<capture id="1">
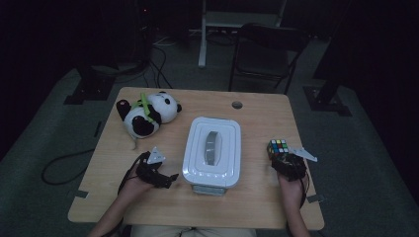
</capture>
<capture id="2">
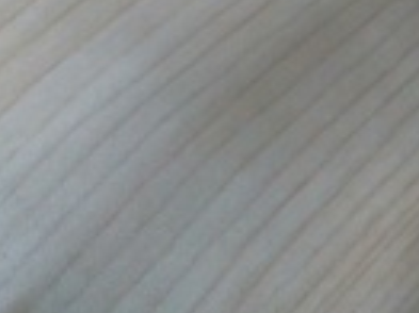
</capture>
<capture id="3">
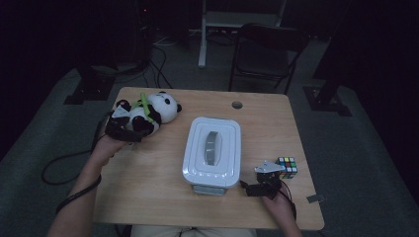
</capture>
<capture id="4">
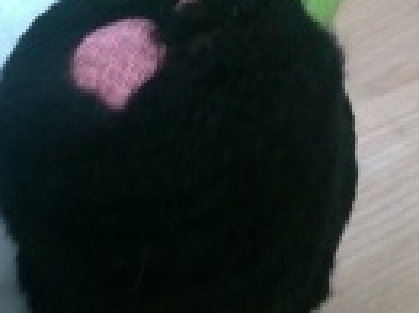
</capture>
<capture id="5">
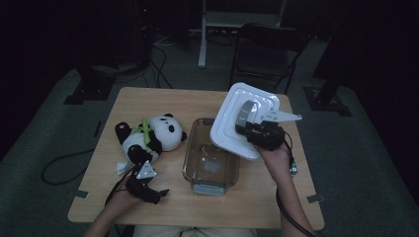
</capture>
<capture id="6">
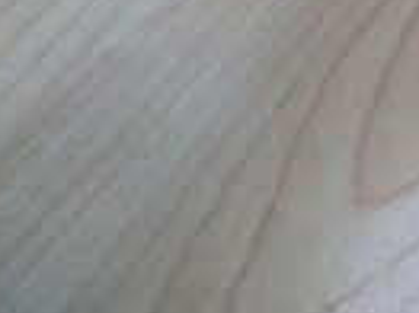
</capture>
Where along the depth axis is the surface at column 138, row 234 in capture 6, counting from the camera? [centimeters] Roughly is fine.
10
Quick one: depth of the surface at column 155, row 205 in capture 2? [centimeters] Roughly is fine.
12
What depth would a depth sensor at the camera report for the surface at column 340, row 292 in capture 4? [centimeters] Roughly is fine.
19
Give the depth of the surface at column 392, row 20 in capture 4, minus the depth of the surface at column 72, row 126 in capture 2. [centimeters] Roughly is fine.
12
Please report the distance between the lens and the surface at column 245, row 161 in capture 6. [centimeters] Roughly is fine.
10
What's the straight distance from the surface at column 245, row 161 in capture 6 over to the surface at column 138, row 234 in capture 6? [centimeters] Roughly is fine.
2
